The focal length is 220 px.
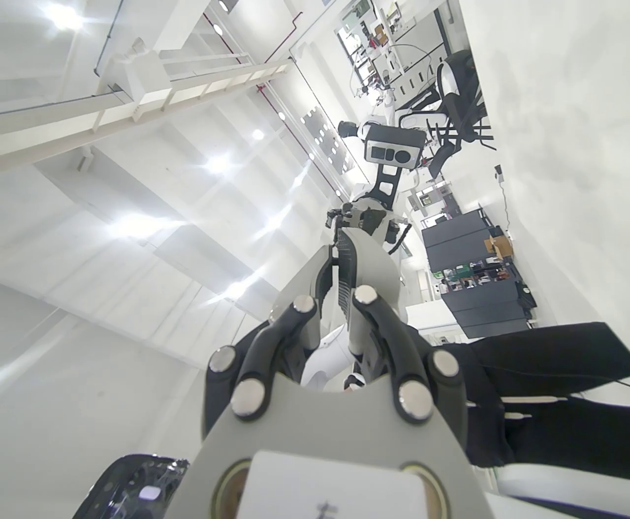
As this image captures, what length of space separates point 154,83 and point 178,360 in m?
5.35

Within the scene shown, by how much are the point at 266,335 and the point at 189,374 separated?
19.502 feet

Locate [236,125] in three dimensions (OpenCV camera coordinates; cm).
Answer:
(-262.4, -316.1, 586.1)

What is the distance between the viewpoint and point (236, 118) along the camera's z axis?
19.486ft

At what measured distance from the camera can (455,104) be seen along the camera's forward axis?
6.163 ft

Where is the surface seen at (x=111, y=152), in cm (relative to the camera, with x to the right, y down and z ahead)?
(-401.9, -163.6, 397.5)

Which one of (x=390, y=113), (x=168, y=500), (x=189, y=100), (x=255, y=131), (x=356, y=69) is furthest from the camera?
(x=255, y=131)

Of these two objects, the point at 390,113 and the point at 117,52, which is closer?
the point at 390,113

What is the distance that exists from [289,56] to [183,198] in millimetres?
5093

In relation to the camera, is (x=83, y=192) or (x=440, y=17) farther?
(x=83, y=192)

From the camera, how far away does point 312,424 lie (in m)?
0.06

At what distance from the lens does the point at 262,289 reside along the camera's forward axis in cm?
571.3

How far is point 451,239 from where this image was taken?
440.8 centimetres

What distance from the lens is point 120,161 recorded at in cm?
404.5

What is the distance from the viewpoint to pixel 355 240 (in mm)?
111

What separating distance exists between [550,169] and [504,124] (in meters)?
0.09

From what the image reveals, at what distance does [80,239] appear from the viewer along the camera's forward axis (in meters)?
3.78

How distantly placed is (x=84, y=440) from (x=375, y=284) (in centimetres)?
590.4

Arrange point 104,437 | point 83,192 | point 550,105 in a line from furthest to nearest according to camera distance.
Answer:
1. point 83,192
2. point 104,437
3. point 550,105

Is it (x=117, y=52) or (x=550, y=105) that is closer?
(x=550, y=105)

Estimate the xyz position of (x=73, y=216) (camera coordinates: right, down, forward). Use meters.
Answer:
(-4.487, -0.454, 3.776)

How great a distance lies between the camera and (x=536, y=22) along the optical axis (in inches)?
5.60

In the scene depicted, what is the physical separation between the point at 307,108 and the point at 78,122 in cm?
525.2
